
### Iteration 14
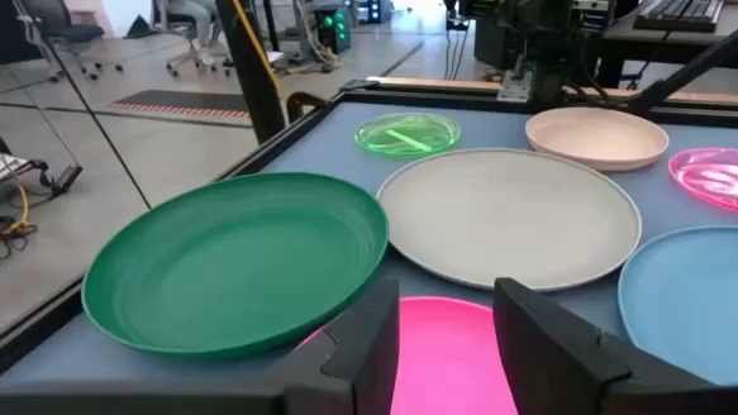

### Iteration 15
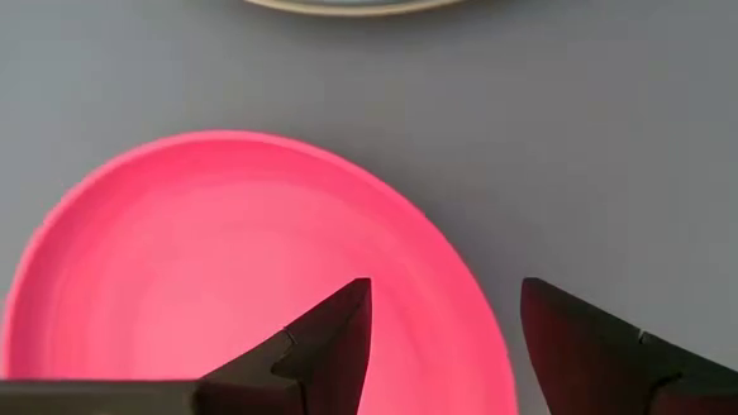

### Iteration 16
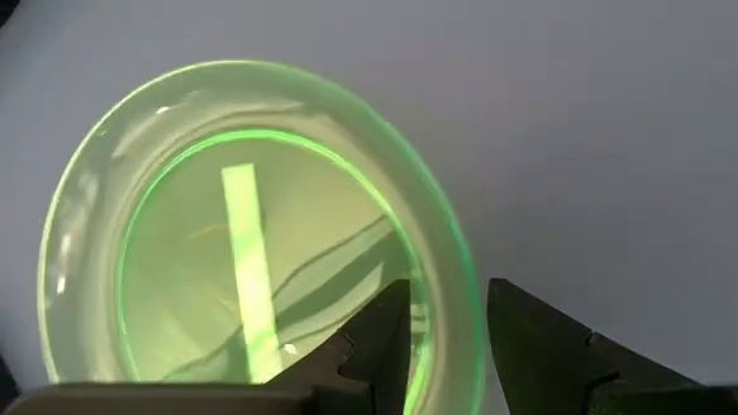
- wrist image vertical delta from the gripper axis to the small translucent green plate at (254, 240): 0.009 m up
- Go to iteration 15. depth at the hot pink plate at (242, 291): 0.158 m
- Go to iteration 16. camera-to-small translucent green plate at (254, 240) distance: 0.127 m
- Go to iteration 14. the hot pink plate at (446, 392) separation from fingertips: 0.171 m
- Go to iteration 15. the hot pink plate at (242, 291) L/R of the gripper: left
